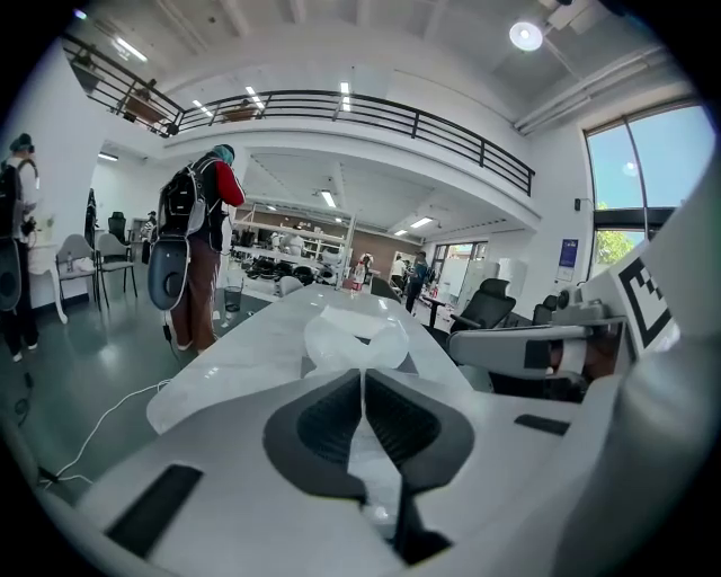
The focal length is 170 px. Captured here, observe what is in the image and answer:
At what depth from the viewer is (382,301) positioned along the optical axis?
3.626 feet

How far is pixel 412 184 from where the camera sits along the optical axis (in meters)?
2.960

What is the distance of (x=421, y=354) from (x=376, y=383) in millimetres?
501

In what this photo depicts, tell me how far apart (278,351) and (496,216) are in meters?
4.521

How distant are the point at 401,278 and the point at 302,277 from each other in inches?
117.12

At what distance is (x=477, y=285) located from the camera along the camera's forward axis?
11.231 ft

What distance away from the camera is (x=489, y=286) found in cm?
136.2

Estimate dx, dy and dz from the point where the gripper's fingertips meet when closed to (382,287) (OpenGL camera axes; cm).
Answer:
(20.4, 5.1, -151.4)

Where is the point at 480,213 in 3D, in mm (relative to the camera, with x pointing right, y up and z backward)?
(2709, 1678, -3197)

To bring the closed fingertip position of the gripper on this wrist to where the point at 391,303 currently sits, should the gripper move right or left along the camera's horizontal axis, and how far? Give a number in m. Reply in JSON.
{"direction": "right", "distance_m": 0.197}

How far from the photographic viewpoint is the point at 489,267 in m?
3.138

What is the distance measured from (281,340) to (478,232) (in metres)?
5.146

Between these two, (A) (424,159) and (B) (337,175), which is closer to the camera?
(A) (424,159)

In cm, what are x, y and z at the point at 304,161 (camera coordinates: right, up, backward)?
(-110.5, 250.8, -283.7)

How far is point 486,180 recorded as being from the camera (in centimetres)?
208.2

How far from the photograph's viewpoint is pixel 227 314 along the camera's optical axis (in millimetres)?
1787

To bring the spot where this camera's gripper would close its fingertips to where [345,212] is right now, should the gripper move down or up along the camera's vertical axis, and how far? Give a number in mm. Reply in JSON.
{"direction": "up", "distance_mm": 1201}

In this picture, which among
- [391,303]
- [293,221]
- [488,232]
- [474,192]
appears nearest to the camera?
[391,303]

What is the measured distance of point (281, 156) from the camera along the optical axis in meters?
2.653

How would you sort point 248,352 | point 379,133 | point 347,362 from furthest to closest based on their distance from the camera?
point 379,133, point 248,352, point 347,362

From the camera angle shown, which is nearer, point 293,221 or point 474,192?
point 474,192

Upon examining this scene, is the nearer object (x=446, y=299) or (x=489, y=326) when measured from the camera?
(x=489, y=326)

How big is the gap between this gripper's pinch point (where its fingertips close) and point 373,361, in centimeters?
0.4

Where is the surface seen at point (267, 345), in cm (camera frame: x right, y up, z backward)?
(-23.2, -14.4, -38.2)

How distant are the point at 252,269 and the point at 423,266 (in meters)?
3.588

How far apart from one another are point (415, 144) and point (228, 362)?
301.1 centimetres

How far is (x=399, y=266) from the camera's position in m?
4.768
